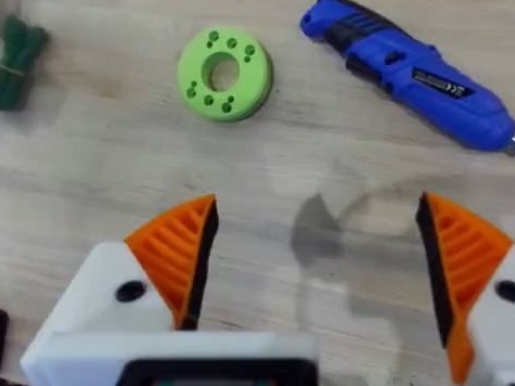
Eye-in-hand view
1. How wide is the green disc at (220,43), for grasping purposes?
About 9.1 cm
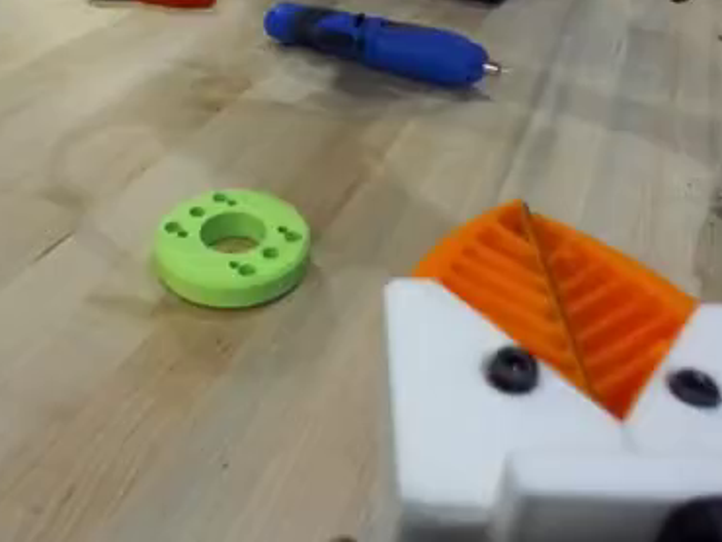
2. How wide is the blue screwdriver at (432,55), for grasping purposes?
About 4.2 cm
